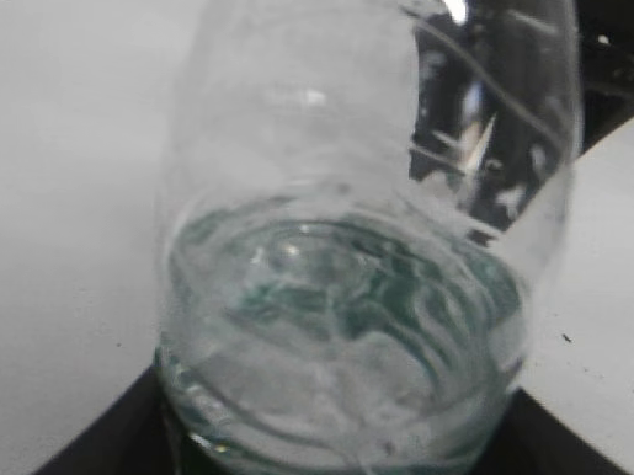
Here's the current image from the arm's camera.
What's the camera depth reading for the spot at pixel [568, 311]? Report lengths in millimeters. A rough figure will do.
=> 264 mm
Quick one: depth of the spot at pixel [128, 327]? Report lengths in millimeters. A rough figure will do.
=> 216 mm
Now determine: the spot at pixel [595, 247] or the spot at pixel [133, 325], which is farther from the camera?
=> the spot at pixel [595, 247]
